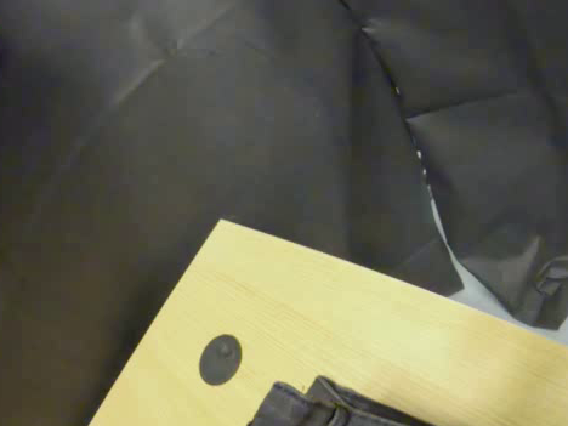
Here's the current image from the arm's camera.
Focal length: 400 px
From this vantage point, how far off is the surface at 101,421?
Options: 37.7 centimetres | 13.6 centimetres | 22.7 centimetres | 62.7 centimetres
37.7 centimetres
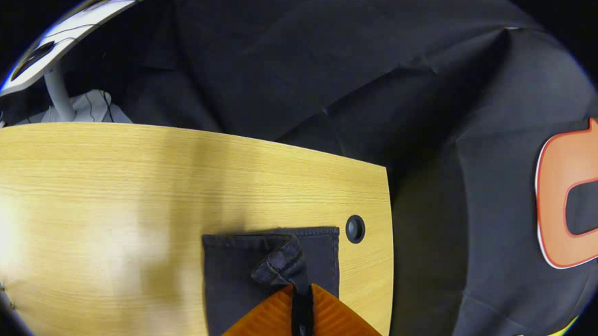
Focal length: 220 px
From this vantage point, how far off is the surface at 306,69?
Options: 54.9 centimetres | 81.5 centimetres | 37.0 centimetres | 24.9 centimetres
54.9 centimetres
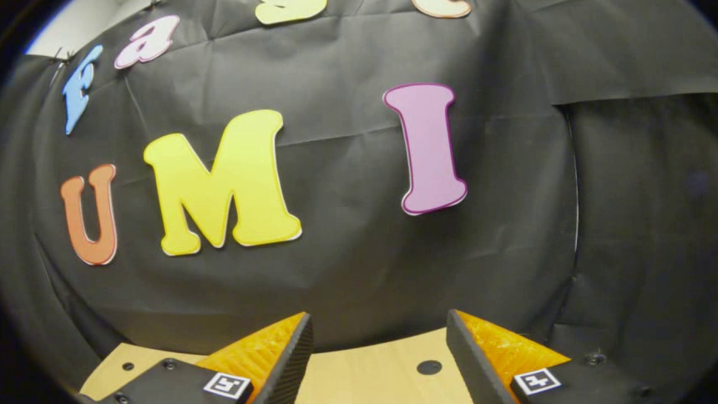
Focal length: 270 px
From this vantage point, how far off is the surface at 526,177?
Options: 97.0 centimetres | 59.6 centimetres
59.6 centimetres
